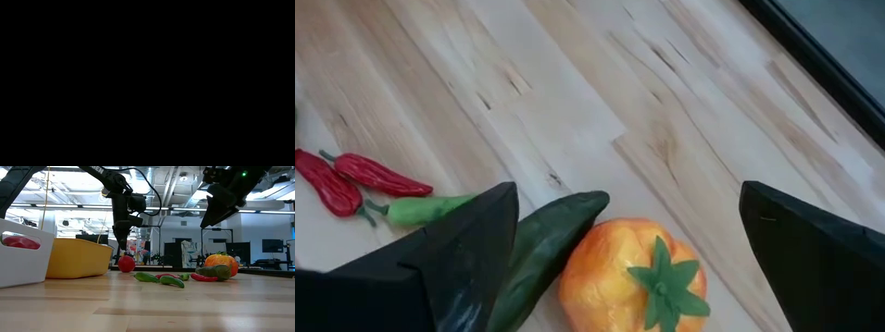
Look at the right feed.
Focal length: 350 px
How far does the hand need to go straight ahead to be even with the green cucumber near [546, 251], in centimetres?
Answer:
7 centimetres
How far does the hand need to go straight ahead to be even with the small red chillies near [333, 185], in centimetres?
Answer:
8 centimetres
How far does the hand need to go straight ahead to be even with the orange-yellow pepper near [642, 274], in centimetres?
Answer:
4 centimetres
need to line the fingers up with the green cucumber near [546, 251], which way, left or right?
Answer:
left
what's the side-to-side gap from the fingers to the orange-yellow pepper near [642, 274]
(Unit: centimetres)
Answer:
1 centimetre right
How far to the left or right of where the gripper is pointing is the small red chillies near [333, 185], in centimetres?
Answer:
16 centimetres left
